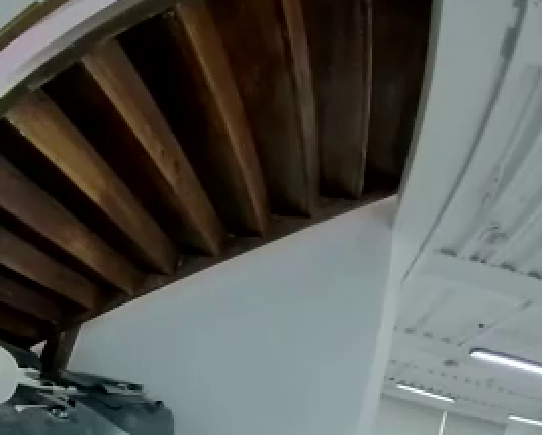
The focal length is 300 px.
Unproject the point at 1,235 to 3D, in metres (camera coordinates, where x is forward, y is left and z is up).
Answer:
(1.026, 1.144, 0.011)

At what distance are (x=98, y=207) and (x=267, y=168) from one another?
772 millimetres

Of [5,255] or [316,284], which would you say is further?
[316,284]

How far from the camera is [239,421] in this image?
1234 millimetres

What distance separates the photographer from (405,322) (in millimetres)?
3554

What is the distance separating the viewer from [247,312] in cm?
153.4

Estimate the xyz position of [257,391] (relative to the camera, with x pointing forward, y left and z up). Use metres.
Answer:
(1.313, 0.033, -0.820)

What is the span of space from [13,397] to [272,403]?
1171 mm

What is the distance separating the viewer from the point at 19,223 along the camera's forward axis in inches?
40.84

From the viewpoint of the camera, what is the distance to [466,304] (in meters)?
2.771

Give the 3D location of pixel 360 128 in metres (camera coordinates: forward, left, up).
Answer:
(1.380, -0.380, 0.382)

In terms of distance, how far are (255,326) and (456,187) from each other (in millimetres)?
1173

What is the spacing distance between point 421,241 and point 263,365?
1201mm

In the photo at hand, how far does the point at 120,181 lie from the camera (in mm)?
1207

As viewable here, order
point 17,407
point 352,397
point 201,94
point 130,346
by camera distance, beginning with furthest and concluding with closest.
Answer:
1. point 130,346
2. point 352,397
3. point 201,94
4. point 17,407

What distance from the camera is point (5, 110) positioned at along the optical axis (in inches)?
27.22

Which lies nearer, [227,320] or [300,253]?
[227,320]

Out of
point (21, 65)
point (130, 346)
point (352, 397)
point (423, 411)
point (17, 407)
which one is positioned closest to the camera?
point (17, 407)

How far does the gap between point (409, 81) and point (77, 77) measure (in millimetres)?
1224

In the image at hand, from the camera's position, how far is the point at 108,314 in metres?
1.607

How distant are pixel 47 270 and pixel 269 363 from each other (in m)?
1.242

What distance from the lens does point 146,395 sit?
51.95 inches
